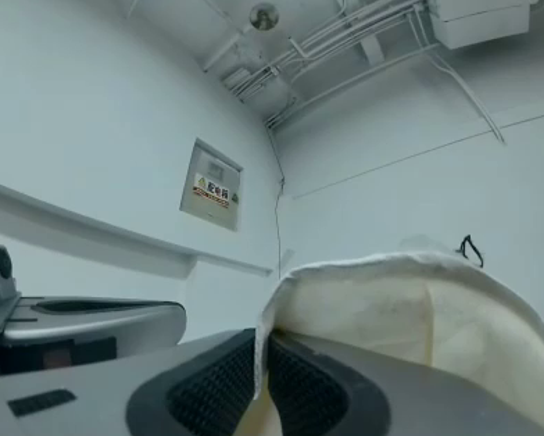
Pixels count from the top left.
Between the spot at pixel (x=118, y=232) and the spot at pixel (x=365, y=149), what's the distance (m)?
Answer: 1.614 m
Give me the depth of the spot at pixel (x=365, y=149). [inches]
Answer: 56.7 in
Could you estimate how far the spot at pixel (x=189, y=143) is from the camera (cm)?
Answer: 118.2 cm
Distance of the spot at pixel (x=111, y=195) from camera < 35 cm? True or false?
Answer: false
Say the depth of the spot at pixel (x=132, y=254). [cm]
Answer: 89.1 cm
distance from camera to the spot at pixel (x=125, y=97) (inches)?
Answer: 35.4 in
